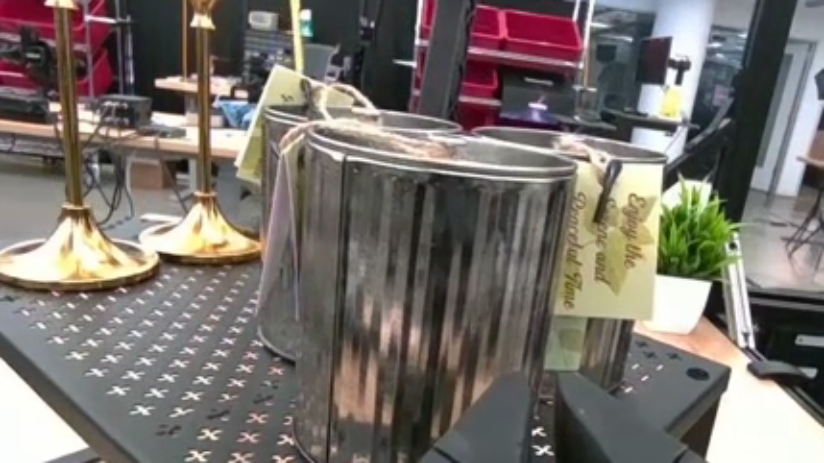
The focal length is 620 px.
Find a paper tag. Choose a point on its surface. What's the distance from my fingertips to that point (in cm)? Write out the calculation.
Where the fingertips would meet: pixel (545, 406), depth ≈ 11.0 cm
Paper tag: pixel (607, 266), depth ≈ 20.7 cm
Ahead = object depth − fingertip depth = 20.7 − 11.0 = 9.7 cm
Right of the fingertips ≈ 3.0 cm
Down from the fingertips ≈ -3.0 cm
Straight-line distance = √(ahead² + right² + down²) = √(9.7² + 3.0² + (-3.0)²) = 10.6 cm
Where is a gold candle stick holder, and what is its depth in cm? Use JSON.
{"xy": [73, 260], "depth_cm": 27.3}
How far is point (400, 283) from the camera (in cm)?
15.3
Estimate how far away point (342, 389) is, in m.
0.17
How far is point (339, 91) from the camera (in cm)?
26.9
